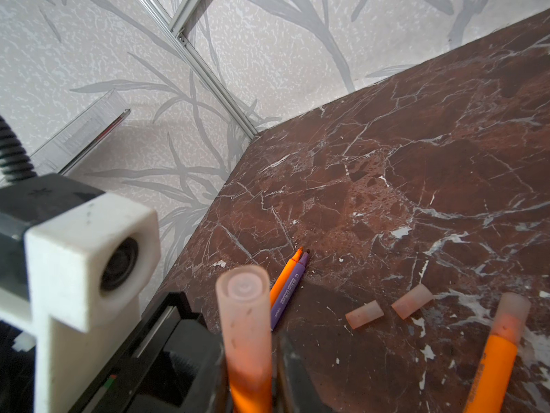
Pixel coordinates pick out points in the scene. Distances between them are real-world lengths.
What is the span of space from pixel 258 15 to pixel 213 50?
7.56 inches

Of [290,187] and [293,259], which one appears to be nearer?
[293,259]

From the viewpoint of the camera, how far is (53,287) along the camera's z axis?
0.182 feet

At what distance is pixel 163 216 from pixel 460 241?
67.4 cm

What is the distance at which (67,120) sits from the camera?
51.8 cm

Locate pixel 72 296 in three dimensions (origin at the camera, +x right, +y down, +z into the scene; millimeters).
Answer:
(-54, 22, 56)

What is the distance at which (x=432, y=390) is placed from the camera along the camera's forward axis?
20.4 centimetres

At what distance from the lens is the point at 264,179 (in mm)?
602

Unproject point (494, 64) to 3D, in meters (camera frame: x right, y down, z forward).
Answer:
(0.316, -0.194, 0.379)

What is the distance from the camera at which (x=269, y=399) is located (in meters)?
0.078

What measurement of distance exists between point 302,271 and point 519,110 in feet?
1.043

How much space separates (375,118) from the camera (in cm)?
47.4

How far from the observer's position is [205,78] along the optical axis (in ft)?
2.503

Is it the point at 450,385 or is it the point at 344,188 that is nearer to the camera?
the point at 450,385

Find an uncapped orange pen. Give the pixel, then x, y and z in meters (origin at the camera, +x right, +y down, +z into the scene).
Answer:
(284, 277), at (0.012, 0.099, 0.349)

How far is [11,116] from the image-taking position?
1.475 ft

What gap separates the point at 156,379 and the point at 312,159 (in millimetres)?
468

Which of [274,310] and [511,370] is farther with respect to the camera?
[274,310]
